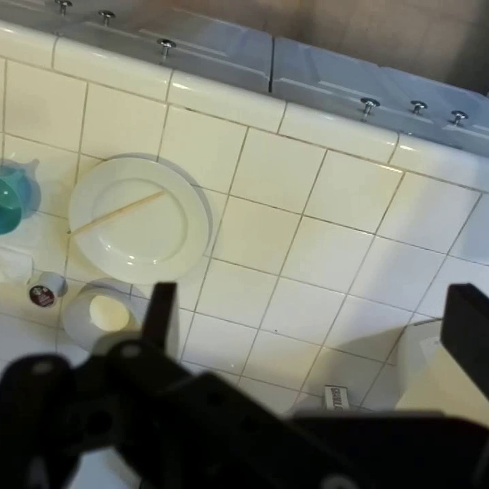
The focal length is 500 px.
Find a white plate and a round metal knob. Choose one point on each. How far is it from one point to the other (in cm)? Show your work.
White plate: at (144, 246), depth ~ 76.7 cm
Round metal knob: at (370, 102), depth ~ 76.8 cm
Offset across the image ~ 41.3 cm
Depth offset = 76.8 - 76.7 = 0.1 cm
Distance = sqrt(offset across the image**2 + depth offset**2) = sqrt(41.3**2 + 0.1**2) = 41.3 cm
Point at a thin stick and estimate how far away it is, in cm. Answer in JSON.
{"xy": [144, 201], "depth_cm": 72.9}
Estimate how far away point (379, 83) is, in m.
1.041
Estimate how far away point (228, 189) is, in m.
0.719
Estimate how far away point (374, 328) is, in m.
0.810
